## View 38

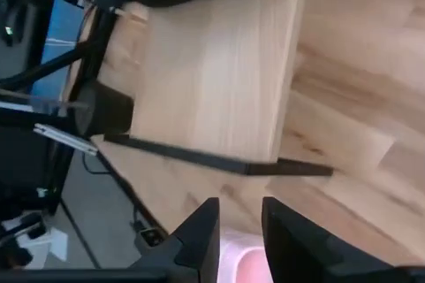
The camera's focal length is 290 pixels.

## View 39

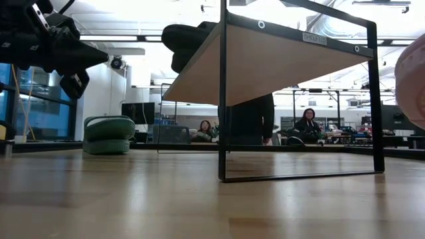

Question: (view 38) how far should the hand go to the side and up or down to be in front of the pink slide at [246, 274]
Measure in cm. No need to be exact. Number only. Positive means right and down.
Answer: [2, 19]

